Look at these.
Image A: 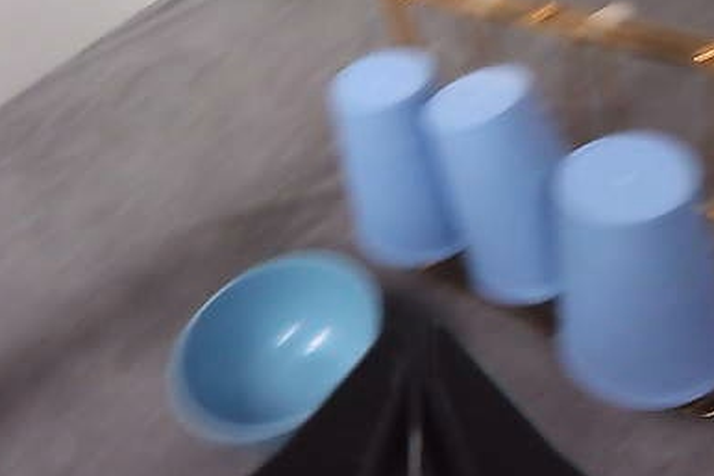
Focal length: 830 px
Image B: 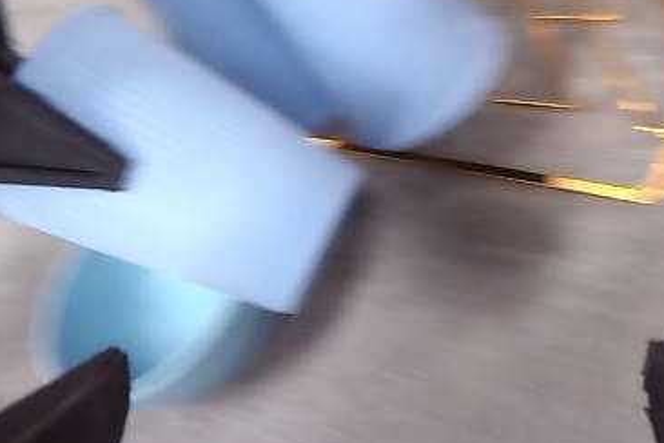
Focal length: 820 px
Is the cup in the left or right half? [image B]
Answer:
Left
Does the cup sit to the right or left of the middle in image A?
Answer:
Right
